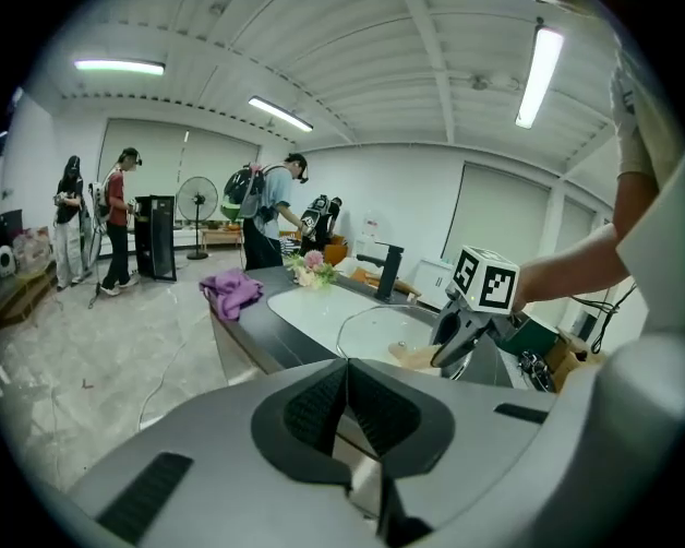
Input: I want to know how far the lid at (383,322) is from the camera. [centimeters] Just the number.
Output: 44.3
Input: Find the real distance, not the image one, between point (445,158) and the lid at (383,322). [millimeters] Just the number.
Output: 3260
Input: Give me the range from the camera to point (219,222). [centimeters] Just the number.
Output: 331.6
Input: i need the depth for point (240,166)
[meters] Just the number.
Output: 3.152
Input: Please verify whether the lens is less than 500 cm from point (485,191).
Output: Yep
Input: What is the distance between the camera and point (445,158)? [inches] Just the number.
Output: 88.3
